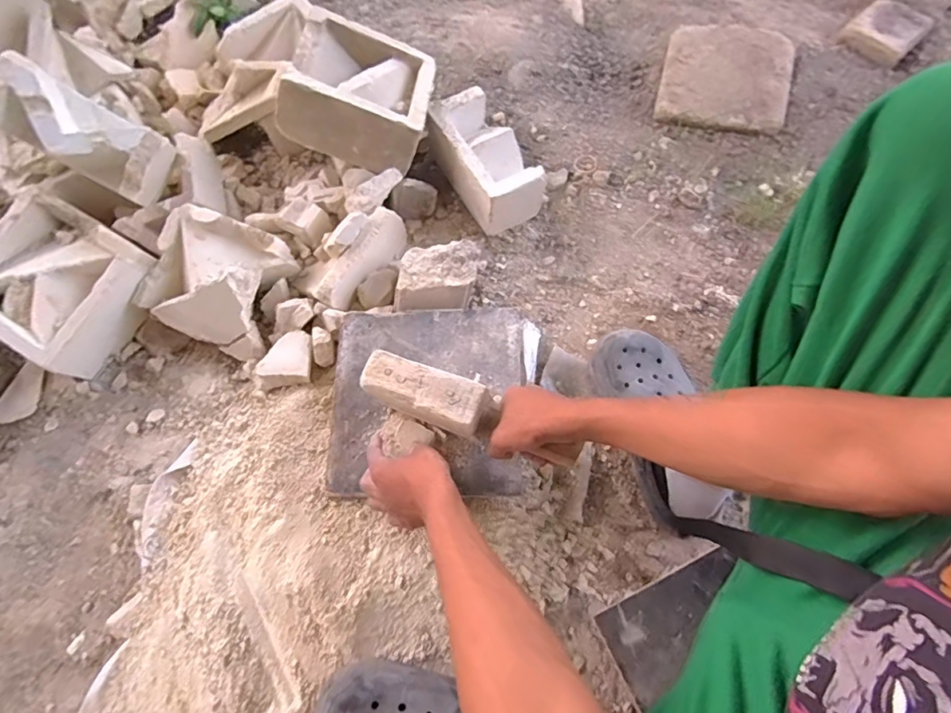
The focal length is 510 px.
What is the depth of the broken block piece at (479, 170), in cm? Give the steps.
Endpoints: (442, 99), (527, 221)
Real size: about 23.7 cm
Apparent size = sqrt((527 - 442)^2 + (221 - 99)^2) = 149 px
Distance = focal length * real size / apparent size = 510 * 23.7 / 149 = 81.1 cm
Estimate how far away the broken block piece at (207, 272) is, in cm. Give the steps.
Endpoints: (167, 217), (297, 274)
Real size: about 20.4 cm
Apparent size = sqrt((297 - 167)^2 + (274 - 217)^2) = 142 px
Distance = focal length * real size / apparent size = 510 * 20.4 / 142 = 73.3 cm
